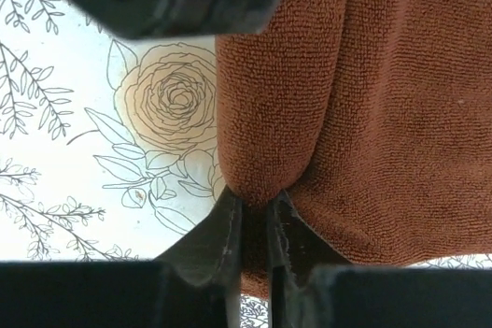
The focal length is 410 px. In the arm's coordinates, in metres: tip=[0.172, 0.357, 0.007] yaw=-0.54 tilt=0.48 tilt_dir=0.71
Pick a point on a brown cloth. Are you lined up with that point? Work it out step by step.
Brown cloth: pixel (433, 95)
Where the gripper would land: (252, 181)
Gap right in the image ~ 0.061 m
Gap up in the image ~ 0.036 m
Image right, in the arm's axes = (cos(yaw), sin(yaw)) = (cos(-0.54), sin(-0.54)) = (0.858, -0.514)
Image up, in the arm's axes = (-sin(yaw), cos(yaw)) = (0.514, 0.858)
Move = gap right * image right + gap up * image up = 0.061 * (0.858, -0.514) + 0.036 * (0.514, 0.858) = (0.071, 0.000) m
Target = tip + move = (0.172, 0.357) + (0.071, 0.000) = (0.243, 0.357) m
Distance to move = sqrt(0.071**2 + 0.000**2) = 0.071 m
Lined up (within 0.02 m)? 0.071 >= 0.02, so no
